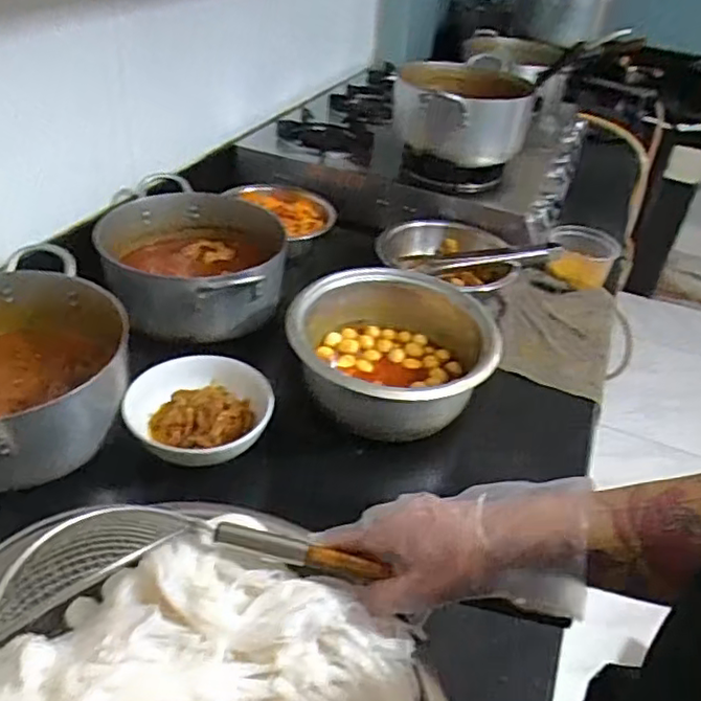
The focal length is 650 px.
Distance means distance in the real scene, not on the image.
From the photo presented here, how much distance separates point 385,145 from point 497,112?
0.257 meters

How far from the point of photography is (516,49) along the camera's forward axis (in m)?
1.960

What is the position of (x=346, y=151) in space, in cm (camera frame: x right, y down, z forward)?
(-0.8, -40.9, 133.7)

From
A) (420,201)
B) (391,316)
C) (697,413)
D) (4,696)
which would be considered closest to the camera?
(4,696)

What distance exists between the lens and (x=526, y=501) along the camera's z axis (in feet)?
1.536

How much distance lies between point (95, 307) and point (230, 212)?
0.328m

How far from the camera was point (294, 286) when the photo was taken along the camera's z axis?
1.180m

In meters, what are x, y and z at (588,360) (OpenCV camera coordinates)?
(0.384, 0.016, 1.050)

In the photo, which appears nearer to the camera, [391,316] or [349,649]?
[349,649]

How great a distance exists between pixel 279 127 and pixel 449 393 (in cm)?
82.8

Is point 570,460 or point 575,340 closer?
point 570,460

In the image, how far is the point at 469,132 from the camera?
3.807ft

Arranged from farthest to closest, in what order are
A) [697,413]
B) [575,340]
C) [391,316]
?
[697,413], [575,340], [391,316]

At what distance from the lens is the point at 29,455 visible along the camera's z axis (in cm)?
68.4

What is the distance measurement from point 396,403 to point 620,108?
2.051m

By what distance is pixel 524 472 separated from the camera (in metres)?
0.891

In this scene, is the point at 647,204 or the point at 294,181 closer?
the point at 294,181

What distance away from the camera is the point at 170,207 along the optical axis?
3.456 ft

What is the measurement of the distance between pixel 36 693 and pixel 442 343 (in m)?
0.683

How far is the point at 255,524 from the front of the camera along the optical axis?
0.572m

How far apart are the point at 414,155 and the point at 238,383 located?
593mm

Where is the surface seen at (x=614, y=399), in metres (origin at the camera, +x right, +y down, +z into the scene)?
(0.877, 0.162, 2.162)

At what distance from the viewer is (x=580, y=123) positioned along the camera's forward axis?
163.9cm
